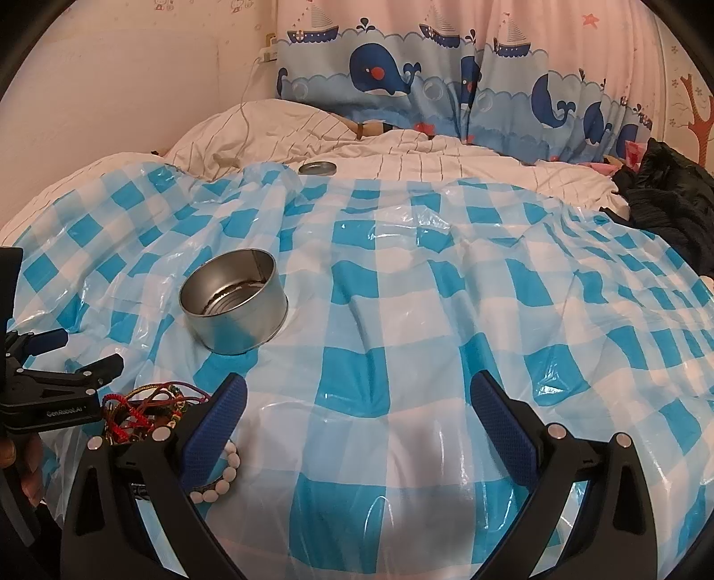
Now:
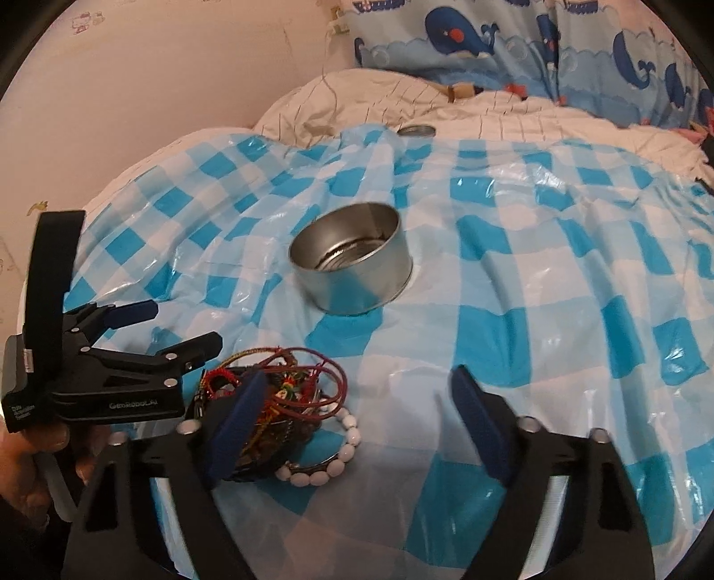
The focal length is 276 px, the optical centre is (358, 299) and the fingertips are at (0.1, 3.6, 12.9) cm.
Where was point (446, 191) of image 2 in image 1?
[328, 235]
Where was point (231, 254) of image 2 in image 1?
[132, 291]
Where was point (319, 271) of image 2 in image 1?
[204, 316]
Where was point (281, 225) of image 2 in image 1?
[176, 265]
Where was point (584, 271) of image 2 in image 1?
[448, 311]
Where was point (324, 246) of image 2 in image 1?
[212, 288]
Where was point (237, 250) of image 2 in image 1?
[137, 288]
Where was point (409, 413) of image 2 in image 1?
[276, 441]
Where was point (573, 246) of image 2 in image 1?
[441, 287]
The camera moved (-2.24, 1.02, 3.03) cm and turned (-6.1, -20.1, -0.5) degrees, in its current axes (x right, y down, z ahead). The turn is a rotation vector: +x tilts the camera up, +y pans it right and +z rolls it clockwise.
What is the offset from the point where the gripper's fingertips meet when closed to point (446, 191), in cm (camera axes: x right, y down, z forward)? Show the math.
Match in image 1: (328, 235)
Lens distortion: too large to triangulate
Estimated depth ≈ 30.4 cm
Right of the camera ≈ 10.6 cm
Down from the camera ≈ -13.2 cm
Offset = (right, down, depth) − fingertips = (10.6, -13.2, 30.4) − (0.1, 3.6, 12.9) = (10.5, -16.8, 17.5) cm
Would the fingertips close on that exact spot? no
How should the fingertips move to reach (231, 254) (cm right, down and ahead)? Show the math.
Match in image 1: (132, 291)
Lens distortion: too large to triangulate
Estimated depth ≈ 30.2 cm
Right of the camera ≈ -15.3 cm
Down from the camera ≈ -5.5 cm
Offset = (right, down, depth) − fingertips = (-15.3, -5.5, 30.2) − (0.1, 3.6, 12.9) = (-15.4, -9.1, 17.3) cm
Would the fingertips close on that exact spot? no
